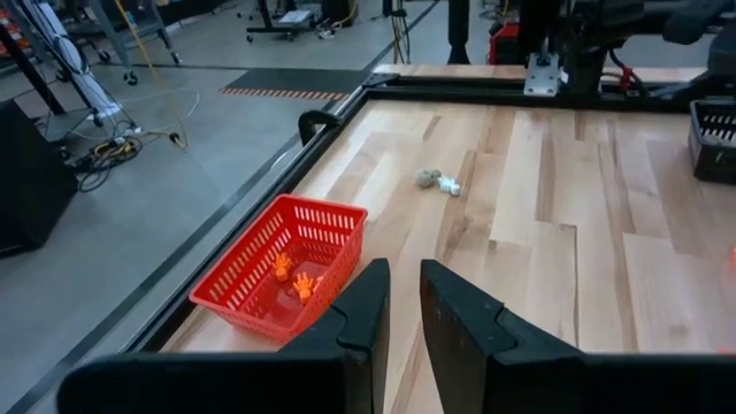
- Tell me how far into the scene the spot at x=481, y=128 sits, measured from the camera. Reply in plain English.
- It's about 0.59 m away.
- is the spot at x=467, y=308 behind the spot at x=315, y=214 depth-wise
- no
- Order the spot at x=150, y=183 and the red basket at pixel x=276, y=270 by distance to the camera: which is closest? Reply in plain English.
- The red basket at pixel x=276, y=270 is the nearer one.
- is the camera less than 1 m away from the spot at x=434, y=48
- no
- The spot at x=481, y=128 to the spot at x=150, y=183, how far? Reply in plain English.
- That's roughly 2.22 m.
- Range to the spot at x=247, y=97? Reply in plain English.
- Close to 3.02 m.
